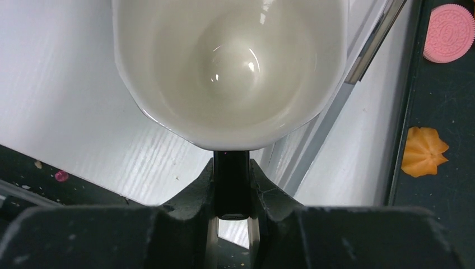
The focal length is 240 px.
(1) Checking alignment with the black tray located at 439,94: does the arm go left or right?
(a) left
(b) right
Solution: (b)
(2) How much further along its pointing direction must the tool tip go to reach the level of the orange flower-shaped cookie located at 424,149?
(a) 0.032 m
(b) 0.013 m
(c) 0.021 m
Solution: (a)
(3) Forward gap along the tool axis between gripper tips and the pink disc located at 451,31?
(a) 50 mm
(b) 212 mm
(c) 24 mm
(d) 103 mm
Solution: (d)
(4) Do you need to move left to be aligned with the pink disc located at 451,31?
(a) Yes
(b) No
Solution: (b)
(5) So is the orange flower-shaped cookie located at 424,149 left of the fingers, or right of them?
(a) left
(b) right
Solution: (b)
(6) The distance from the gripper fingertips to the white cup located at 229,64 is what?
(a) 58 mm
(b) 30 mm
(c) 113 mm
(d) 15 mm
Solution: (a)
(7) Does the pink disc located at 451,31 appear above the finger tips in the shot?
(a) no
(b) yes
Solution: (b)
